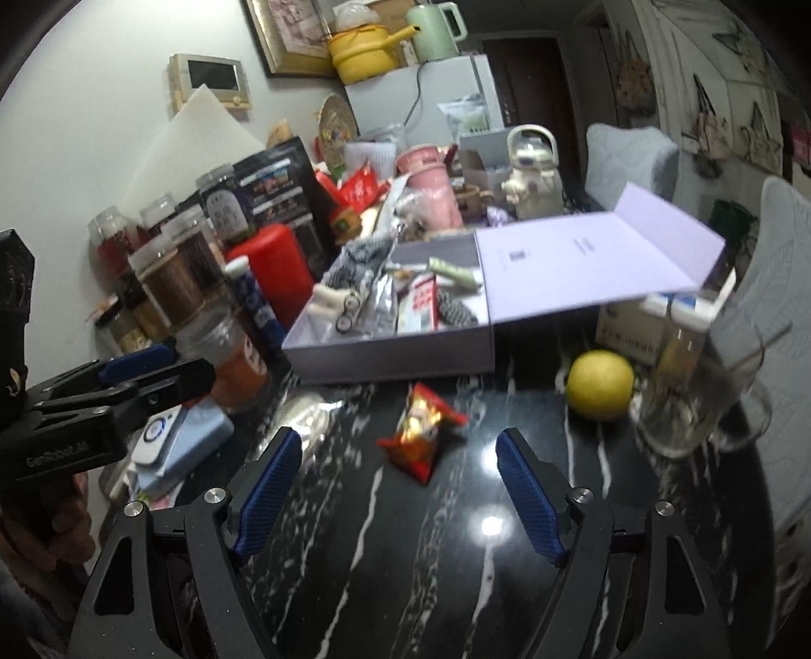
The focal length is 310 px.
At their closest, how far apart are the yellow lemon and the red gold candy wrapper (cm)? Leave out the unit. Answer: 8.4
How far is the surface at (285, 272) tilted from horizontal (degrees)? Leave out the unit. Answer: 90
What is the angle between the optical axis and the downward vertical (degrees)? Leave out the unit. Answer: 54
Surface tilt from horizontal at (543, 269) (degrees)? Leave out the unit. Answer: 5
